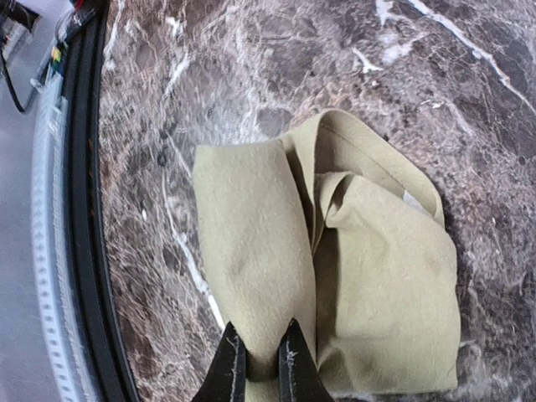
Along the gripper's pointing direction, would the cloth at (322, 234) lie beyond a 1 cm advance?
yes
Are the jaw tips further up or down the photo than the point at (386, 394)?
up
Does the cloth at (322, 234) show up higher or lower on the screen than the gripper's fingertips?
higher
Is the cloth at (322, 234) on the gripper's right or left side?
right
